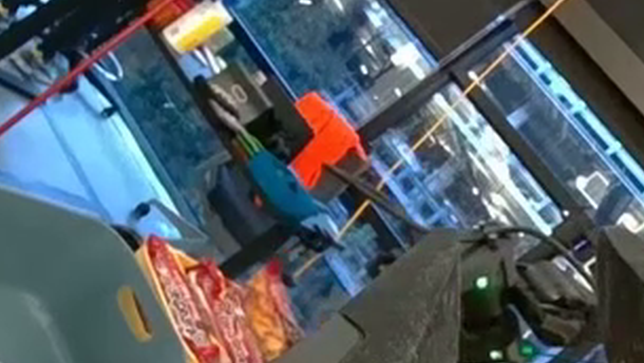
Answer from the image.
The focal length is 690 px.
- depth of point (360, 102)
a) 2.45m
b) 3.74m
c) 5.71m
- b) 3.74m
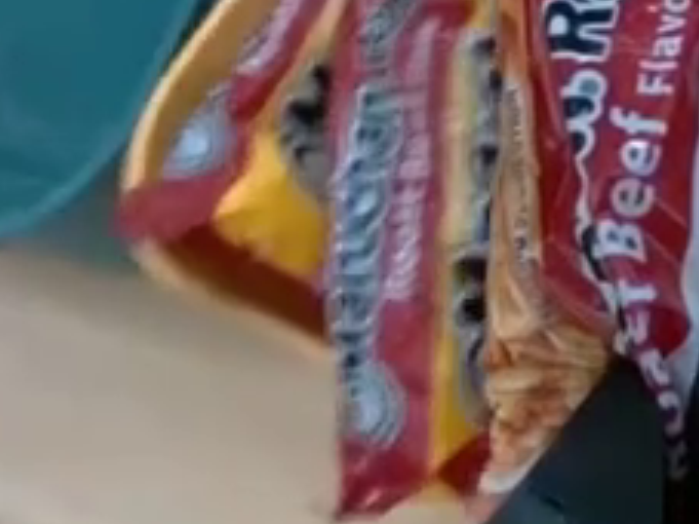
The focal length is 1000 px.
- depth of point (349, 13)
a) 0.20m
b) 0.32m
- a) 0.20m
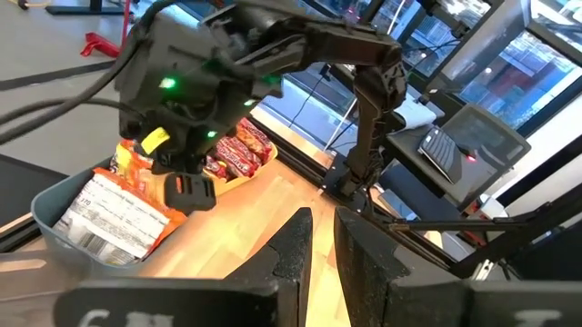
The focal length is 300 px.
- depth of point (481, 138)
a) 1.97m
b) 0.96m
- a) 1.97m
